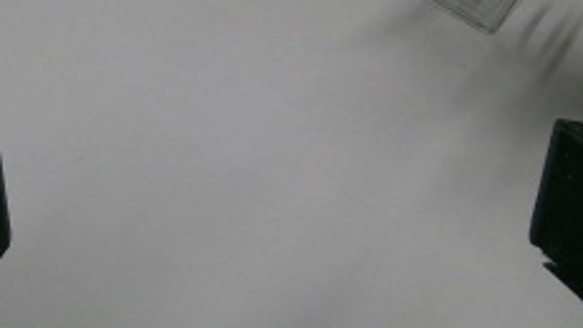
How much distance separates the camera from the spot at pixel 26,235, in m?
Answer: 0.162 m.
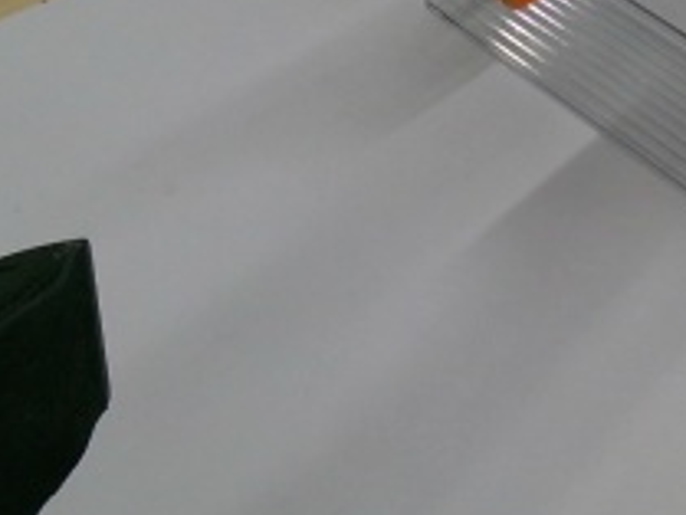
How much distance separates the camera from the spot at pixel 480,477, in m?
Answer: 0.266 m.
